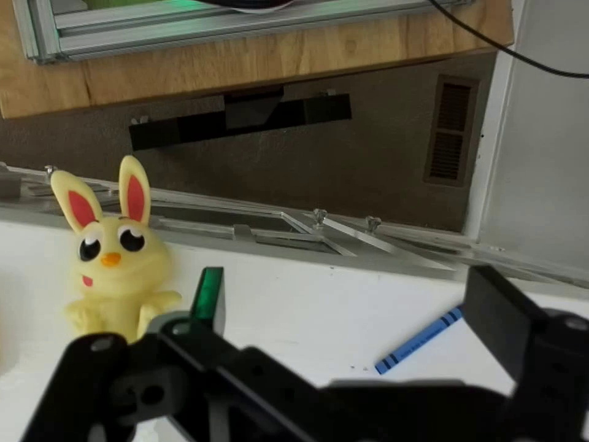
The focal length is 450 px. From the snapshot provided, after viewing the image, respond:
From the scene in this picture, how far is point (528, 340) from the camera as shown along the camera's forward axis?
12.9cm

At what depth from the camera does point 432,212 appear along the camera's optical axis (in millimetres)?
1437

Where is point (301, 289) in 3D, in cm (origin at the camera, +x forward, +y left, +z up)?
(31.5, -0.5, -4.8)

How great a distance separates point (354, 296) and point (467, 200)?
124.1cm

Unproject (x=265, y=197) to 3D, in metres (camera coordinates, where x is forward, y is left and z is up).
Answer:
(1.353, 0.089, 0.069)

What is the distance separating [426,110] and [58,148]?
3.582ft

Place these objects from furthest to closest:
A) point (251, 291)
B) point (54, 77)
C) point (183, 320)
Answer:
point (54, 77)
point (251, 291)
point (183, 320)

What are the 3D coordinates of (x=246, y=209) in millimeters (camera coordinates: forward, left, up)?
(1225, 133, 31)

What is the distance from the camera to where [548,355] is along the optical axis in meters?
0.10

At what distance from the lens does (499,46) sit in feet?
1.75

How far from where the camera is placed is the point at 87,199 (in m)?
0.28

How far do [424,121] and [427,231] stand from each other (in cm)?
33.6

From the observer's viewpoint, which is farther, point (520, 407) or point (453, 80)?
point (453, 80)

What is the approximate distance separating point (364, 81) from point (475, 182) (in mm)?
467

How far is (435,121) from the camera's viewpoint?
1.41m

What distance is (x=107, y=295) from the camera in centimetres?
25.8

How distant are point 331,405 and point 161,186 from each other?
1290mm

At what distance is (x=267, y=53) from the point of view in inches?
20.24

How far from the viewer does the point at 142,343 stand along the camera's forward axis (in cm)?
11.5

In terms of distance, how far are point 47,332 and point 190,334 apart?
0.23 m

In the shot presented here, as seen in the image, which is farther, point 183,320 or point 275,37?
point 275,37

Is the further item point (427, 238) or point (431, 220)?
point (431, 220)

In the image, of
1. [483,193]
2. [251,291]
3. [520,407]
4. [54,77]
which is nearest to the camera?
[520,407]
